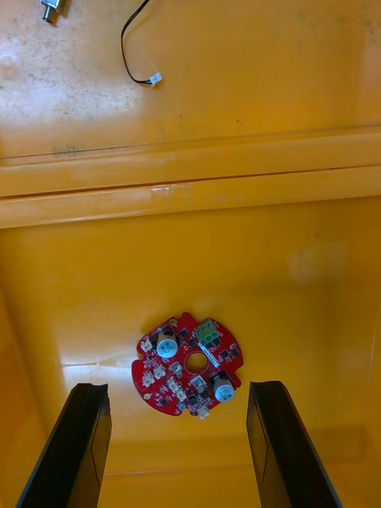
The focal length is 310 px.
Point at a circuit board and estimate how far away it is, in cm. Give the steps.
Position in the image: (187, 364)
Opposite edges: (143, 399), (231, 334)
Size in the image = √((231 - 143)² + (399 - 334)²) = 109 px
Physical size ≈ 9.1 cm
Distance from the camera = focal length · physical size / size in the image = 310 · 9.1 / 109 = 25.9 cm
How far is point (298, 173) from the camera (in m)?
0.155
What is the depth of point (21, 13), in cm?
18.9
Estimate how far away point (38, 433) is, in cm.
27.9
